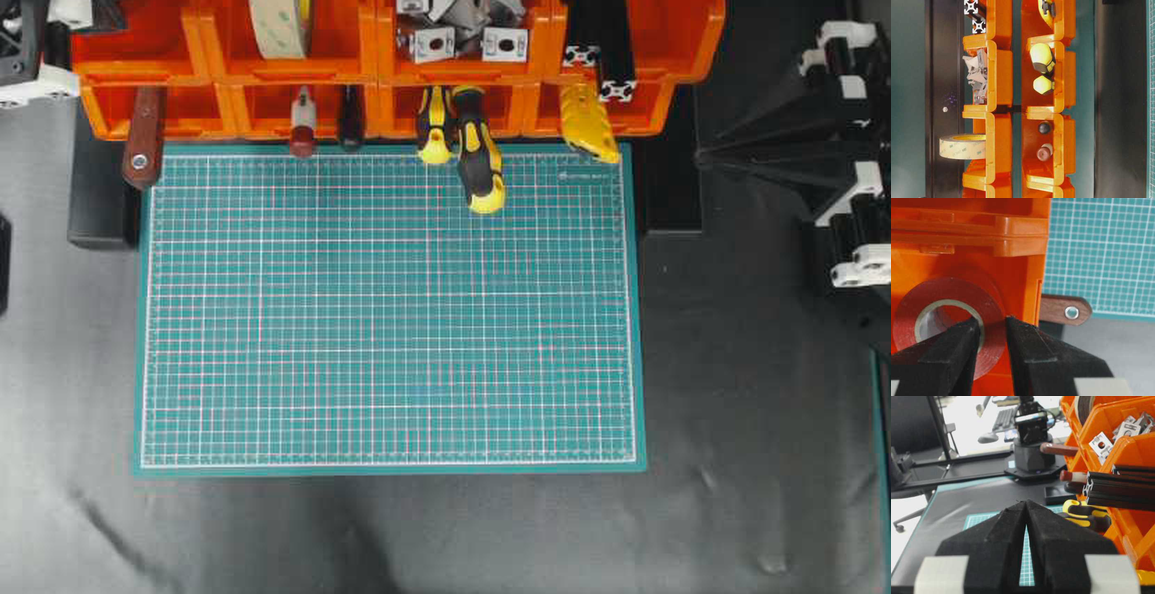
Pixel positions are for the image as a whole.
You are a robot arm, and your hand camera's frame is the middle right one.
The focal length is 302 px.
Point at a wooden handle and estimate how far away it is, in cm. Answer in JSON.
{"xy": [1065, 309], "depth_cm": 25.9}
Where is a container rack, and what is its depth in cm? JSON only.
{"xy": [961, 240], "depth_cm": 14.3}
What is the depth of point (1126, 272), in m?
0.42
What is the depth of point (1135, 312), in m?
0.43
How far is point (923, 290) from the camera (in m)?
0.15
